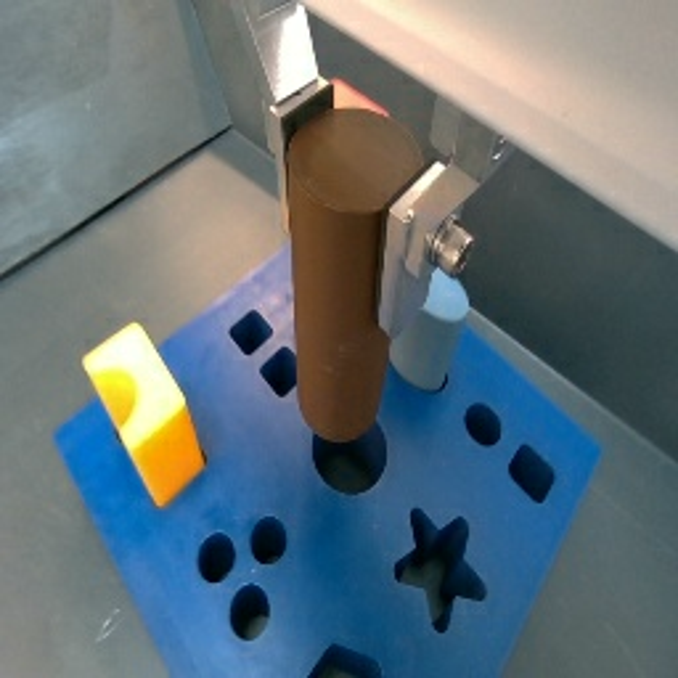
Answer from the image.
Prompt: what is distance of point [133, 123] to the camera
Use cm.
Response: 41.2

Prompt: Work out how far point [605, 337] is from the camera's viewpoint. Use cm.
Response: 30.3

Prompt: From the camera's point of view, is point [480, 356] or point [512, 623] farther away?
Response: point [480, 356]

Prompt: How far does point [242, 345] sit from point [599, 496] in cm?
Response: 26.1

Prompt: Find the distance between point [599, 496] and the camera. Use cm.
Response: 28.4

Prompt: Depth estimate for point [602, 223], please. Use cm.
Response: 28.3

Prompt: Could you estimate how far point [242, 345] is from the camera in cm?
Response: 29.2

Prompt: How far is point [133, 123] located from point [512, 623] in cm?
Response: 44.6

